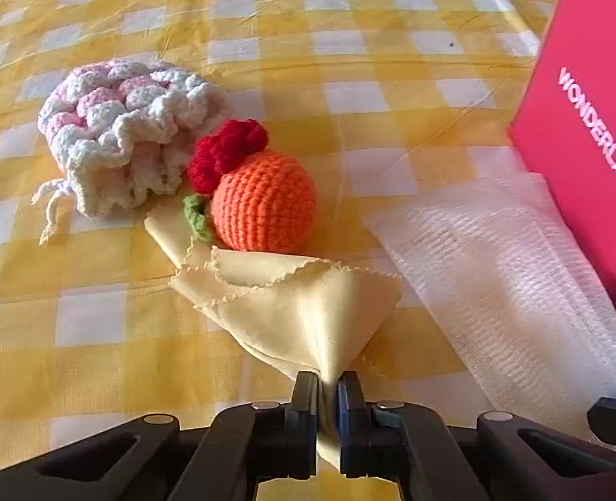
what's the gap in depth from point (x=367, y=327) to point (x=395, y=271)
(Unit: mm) About 44mm
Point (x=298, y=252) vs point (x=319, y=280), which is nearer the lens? Point (x=319, y=280)
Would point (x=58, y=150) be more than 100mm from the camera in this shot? Yes
